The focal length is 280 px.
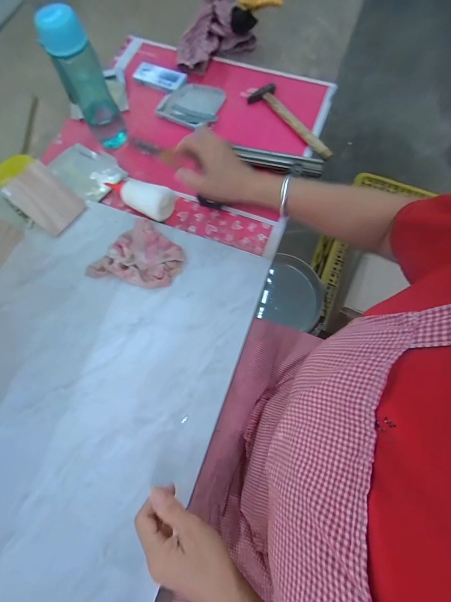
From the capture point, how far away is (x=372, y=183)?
106.1 cm

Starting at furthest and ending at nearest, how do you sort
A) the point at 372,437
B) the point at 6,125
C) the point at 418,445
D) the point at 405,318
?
the point at 6,125 > the point at 405,318 > the point at 372,437 > the point at 418,445

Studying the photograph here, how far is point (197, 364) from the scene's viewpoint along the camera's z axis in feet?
1.550

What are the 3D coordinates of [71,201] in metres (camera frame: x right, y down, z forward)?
(-0.304, -0.197, 0.536)

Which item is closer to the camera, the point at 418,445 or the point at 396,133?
the point at 418,445

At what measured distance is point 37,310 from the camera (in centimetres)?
49.2

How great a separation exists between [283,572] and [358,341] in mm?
188

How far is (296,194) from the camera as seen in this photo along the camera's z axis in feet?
1.318

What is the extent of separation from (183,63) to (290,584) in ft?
2.958

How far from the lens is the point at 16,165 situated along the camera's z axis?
0.504 metres

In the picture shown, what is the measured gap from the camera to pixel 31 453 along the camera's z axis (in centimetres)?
43.1

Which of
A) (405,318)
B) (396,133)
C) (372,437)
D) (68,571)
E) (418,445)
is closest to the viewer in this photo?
(418,445)

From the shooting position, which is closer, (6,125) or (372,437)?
(372,437)

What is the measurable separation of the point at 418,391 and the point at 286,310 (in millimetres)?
699

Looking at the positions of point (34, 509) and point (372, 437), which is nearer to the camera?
point (372, 437)

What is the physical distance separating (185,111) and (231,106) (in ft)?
0.373

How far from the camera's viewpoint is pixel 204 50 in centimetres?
63.2

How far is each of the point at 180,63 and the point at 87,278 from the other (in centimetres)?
57.1

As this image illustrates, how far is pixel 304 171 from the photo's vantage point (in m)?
0.569

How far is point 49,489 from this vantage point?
0.420 metres

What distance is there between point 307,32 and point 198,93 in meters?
0.376

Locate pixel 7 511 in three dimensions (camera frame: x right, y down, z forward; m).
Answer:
(-0.308, 0.294, 0.407)

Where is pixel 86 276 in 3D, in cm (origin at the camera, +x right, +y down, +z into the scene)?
(-25.7, -4.8, 51.1)
